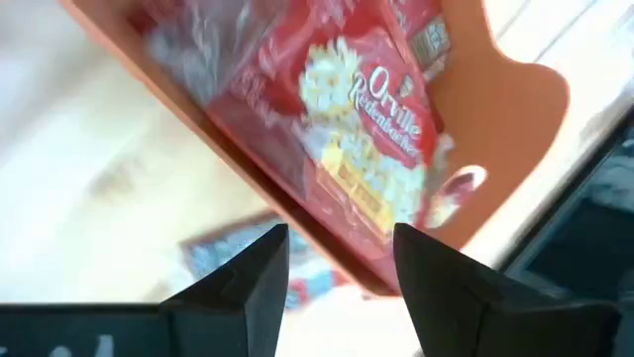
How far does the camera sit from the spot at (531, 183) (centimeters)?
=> Around 45.6 cm
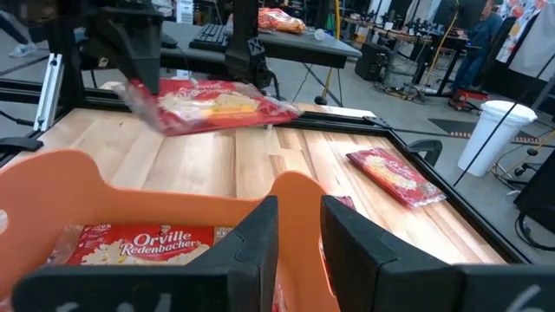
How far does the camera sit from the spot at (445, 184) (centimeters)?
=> Around 53.7 cm
